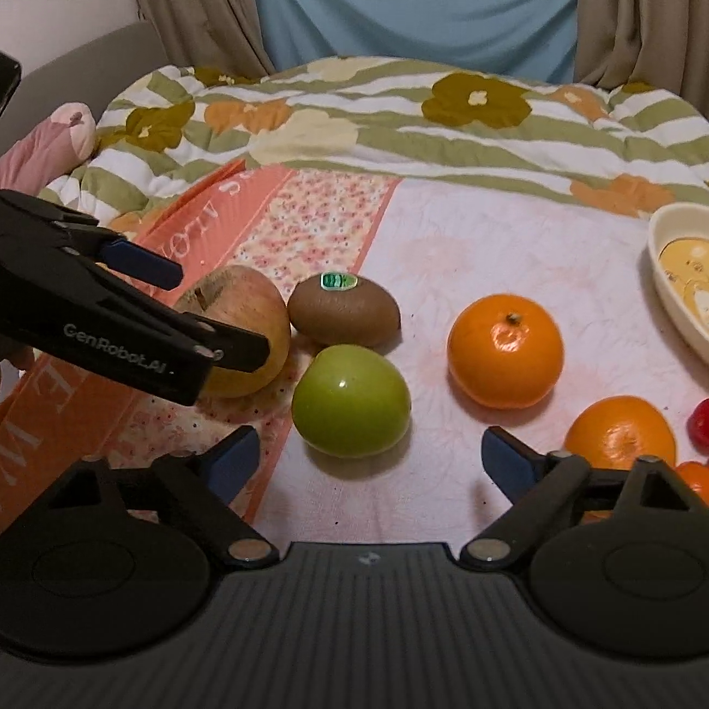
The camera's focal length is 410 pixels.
Question: Turning the picture a quarter turn counterclockwise, is the orange located at <505, 350> then above or below the kiwi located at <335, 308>?
Answer: Above

Question: With the camera turning leftward, would whatever is at the centre of the current view leave the shot earlier or later than the orange located at <505, 350>?
Answer: Later

